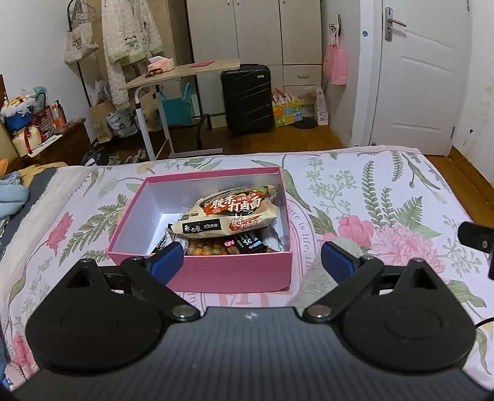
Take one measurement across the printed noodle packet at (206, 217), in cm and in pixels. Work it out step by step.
Physical size ≈ 17.3 cm
Endpoints: (170, 226), (271, 202)
Apparent size = √((271 − 170)² + (226 − 202)²) = 104 px
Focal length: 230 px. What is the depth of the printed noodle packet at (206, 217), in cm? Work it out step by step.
Depth = focal length × physical size / apparent size = 230 × 17.3 / 104 = 38.3 cm
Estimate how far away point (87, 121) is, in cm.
154.9
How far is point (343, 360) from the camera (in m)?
0.04
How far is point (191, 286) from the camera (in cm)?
34.8
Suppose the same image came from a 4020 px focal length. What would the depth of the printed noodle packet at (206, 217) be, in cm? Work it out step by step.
Depth = focal length × physical size / apparent size = 4020 × 17.3 / 104 = 668.7 cm
